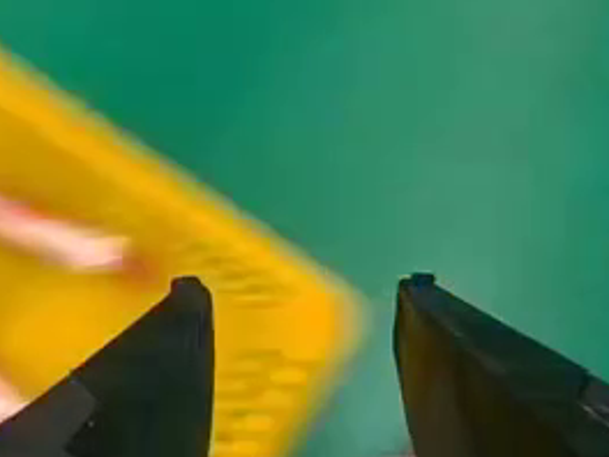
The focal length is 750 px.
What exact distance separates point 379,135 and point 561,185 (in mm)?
66

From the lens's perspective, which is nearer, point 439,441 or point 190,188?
point 439,441

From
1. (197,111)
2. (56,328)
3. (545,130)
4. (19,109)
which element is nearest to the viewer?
(19,109)

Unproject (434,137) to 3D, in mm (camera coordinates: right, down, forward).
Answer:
(44, -32, 261)

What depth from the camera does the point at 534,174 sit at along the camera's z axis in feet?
0.87

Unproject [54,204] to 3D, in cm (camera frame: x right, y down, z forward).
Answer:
(-7.9, -0.8, 22.9)

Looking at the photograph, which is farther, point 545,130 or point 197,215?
point 545,130

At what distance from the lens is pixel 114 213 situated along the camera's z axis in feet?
0.73

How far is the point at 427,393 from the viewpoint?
9.4 centimetres

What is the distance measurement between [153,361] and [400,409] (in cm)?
17.7

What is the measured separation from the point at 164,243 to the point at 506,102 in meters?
0.13

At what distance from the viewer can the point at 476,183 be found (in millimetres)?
261

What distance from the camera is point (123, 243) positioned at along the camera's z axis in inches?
8.99

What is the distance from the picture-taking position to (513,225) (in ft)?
0.85

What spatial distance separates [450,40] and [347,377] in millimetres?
123

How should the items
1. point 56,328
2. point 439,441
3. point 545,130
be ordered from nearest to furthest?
1. point 439,441
2. point 56,328
3. point 545,130

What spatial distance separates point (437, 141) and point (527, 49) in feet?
0.17

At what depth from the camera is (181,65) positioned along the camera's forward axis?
0.25m

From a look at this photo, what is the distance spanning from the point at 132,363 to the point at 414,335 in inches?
1.49

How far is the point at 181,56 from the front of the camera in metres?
0.25

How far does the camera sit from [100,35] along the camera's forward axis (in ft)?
0.81

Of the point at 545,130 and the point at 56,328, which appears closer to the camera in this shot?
the point at 56,328

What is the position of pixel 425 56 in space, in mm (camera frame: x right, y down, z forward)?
(42, -61, 266)
